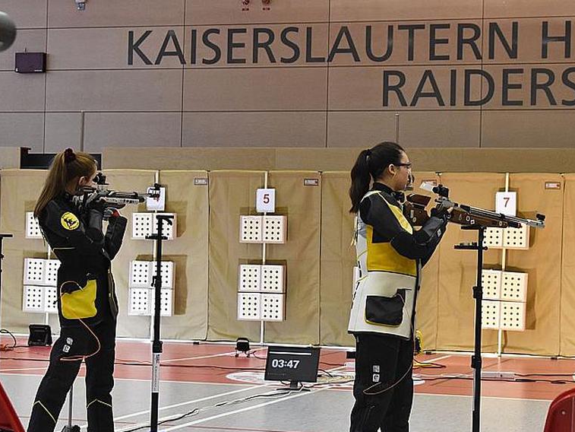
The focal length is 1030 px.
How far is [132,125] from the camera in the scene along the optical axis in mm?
14244

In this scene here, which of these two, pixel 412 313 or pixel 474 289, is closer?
pixel 412 313

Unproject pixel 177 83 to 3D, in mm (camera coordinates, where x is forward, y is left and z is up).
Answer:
(14145, 1511, 1819)

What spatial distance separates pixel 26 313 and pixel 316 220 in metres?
3.88

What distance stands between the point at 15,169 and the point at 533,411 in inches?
308

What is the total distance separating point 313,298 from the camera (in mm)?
12303

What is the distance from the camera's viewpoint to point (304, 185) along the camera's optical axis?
12.3 m

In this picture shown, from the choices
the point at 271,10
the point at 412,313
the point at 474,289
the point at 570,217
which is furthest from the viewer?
the point at 271,10

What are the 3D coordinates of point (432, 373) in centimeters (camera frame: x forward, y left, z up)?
(1020, -144, -156)

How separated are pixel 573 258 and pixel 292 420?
5705mm

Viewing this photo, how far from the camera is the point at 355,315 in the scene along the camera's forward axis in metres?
4.65

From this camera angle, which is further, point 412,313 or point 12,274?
point 12,274

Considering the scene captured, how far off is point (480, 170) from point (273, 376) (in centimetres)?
460

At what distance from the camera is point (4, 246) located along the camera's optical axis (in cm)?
1310

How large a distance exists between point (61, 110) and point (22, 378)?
6253mm

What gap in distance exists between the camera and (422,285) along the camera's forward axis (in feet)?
38.6

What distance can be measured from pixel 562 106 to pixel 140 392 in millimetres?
7133

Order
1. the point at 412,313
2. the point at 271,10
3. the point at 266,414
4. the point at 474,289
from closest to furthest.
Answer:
the point at 412,313, the point at 474,289, the point at 266,414, the point at 271,10

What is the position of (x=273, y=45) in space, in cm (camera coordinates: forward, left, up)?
(1383, 19, 229)

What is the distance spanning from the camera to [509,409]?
25.5 feet

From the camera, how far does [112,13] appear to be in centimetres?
1436

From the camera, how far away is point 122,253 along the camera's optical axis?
1276cm

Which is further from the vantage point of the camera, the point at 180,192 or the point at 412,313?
the point at 180,192
